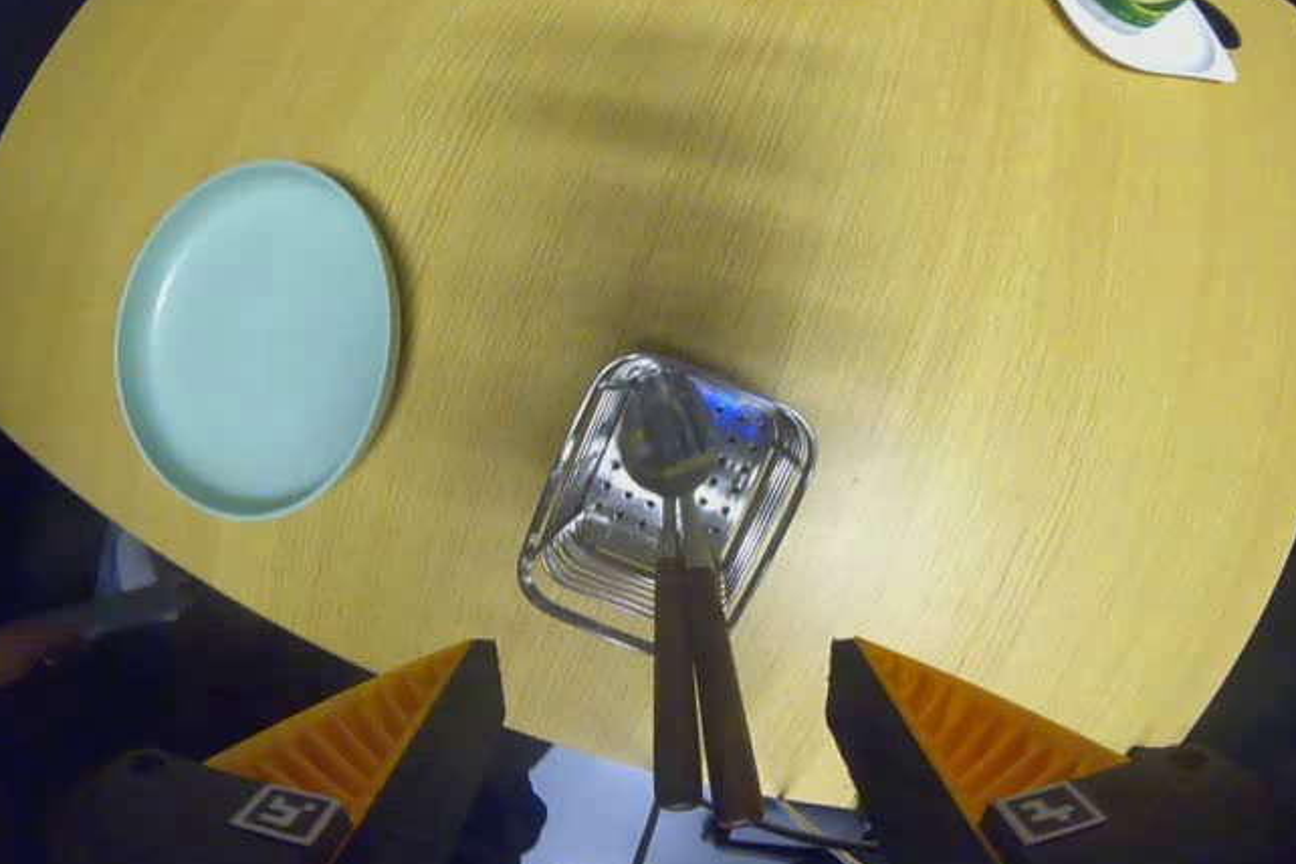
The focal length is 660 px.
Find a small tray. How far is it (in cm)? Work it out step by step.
Location: (592, 535)
Edge pixels: (556, 462), (771, 555)
Apparent size = √((771 − 556)² + (555 − 462)²) = 234 px
True size ≈ 10.7 cm
Depth = focal length × true size ÷ apparent size = 660 × 10.7 ÷ 234 = 30.2 cm
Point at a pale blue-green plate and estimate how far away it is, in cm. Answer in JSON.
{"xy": [261, 309], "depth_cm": 30.6}
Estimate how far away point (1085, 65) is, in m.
0.277
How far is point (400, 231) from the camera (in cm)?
30.7
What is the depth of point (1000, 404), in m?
0.282
